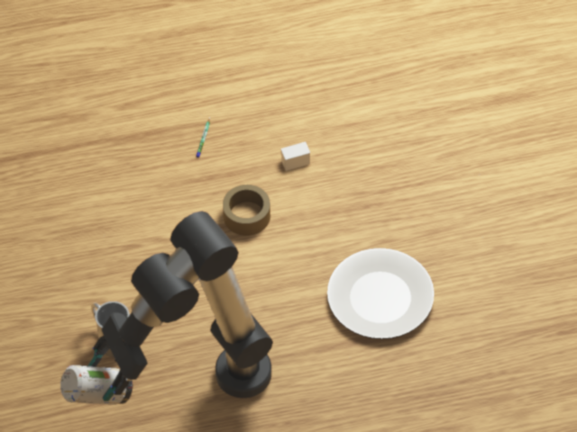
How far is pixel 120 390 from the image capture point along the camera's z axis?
3786 millimetres

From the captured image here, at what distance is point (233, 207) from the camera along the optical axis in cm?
442.7

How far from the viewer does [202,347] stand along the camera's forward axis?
13.863 ft

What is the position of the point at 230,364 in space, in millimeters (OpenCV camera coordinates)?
(-119, 305, 4109)

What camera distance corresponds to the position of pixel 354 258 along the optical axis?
4.325m

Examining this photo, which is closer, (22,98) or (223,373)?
(223,373)

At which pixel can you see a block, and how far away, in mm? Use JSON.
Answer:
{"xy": [295, 156], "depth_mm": 4454}

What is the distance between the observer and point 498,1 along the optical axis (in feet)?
15.624

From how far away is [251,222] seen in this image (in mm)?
4348

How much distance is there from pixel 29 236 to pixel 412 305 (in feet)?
2.798

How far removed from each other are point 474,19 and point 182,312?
1.355 m

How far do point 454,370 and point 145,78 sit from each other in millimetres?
1038

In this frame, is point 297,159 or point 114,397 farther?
point 297,159

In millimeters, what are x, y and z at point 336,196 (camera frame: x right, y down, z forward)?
(107, -43, 4444)

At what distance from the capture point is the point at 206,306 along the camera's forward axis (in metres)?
4.284

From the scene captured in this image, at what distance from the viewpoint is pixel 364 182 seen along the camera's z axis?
4465 mm

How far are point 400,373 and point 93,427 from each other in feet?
2.120

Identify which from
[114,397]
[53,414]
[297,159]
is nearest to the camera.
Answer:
[114,397]
